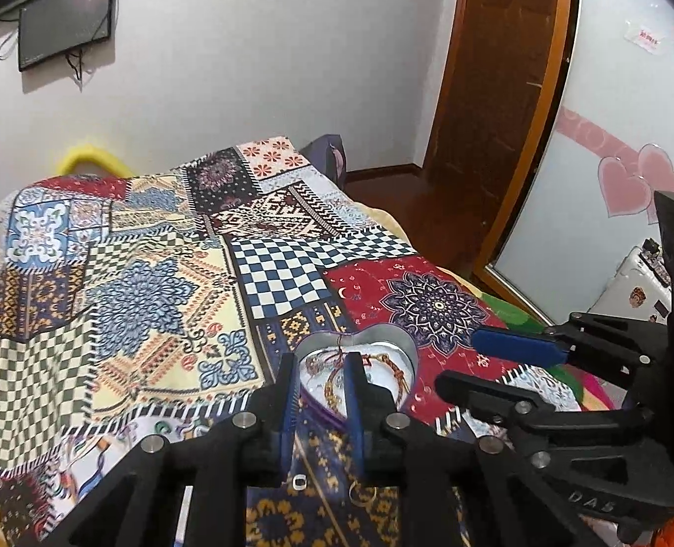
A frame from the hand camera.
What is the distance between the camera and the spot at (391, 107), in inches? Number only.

66.6

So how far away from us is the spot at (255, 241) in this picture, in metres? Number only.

0.374

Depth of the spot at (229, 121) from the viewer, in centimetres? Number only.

120.1

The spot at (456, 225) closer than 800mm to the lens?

no

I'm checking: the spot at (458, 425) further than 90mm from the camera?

yes

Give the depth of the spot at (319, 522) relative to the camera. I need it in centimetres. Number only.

15.4

